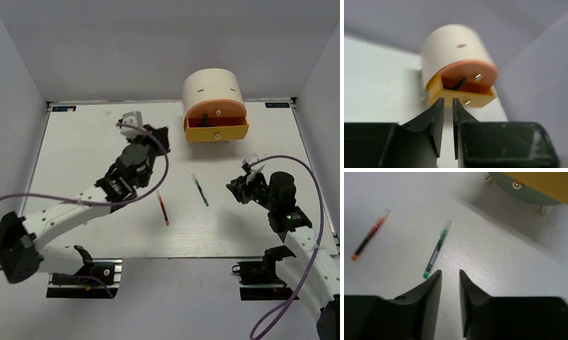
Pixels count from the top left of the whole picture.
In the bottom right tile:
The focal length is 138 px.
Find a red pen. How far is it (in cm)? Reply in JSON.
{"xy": [369, 238], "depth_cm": 30.4}
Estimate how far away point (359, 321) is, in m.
0.030
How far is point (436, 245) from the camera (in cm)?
29.8
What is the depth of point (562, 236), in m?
0.302
